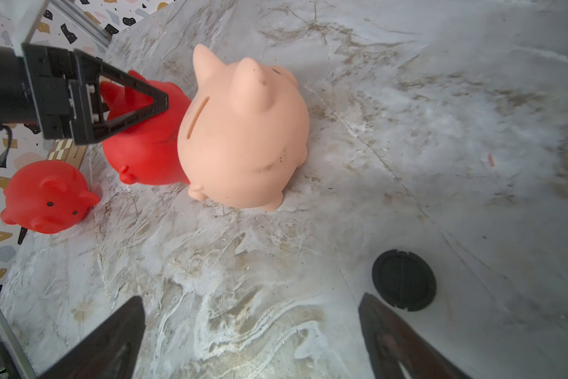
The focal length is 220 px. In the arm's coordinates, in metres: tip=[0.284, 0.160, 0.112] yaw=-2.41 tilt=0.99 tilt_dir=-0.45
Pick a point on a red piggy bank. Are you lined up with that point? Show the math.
Red piggy bank: pixel (50, 199)
Where the gripper would land if it went straight down: (316, 299)
Error right in the picture ~ -0.375 m
Error up in the picture ~ 0.119 m
Picture right, in the arm's axes = (cos(yaw), sin(yaw)) = (cos(-2.41), sin(-2.41)) = (-0.744, -0.668)
Picture up, in the arm's axes = (-sin(yaw), cos(yaw)) = (0.668, -0.744)
Move = error right * picture right + error up * picture up = -0.375 * (-0.744, -0.668) + 0.119 * (0.668, -0.744) = (0.358, 0.162) m
Goal = tip + move = (0.284, 0.160) + (0.358, 0.162) = (0.642, 0.322) m
Distance to move = sqrt(0.358**2 + 0.162**2) = 0.393 m
Lined up (within 0.02 m)? 0.393 >= 0.02, so no
